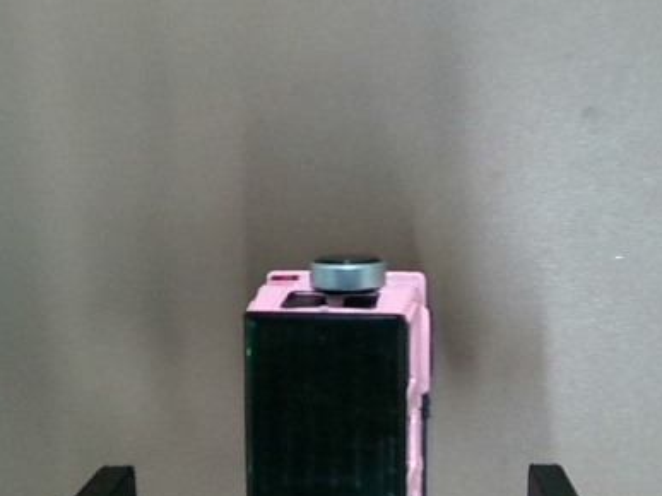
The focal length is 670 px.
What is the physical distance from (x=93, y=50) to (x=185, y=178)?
0.05 meters

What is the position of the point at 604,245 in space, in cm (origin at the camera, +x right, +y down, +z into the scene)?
(8.5, -0.1, 20.1)

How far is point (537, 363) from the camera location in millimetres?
208

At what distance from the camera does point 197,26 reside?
21.6 centimetres

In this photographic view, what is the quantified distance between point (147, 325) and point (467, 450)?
114mm

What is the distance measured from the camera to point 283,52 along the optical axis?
21.3 centimetres

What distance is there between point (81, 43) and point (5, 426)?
0.443ft

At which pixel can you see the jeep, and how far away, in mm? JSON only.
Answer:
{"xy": [331, 445], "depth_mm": 148}

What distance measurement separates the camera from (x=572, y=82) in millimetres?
199

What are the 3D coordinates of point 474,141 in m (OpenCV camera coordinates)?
(0.045, -0.034, 0.205)

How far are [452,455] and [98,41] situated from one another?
0.588 ft

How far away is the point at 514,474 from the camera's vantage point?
21.3 cm

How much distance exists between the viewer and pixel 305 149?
21.4 cm

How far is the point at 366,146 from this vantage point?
0.21 meters

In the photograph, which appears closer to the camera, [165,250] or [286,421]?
[286,421]

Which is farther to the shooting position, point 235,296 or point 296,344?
point 235,296

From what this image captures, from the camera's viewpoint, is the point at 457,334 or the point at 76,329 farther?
the point at 76,329

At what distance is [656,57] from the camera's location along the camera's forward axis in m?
0.19
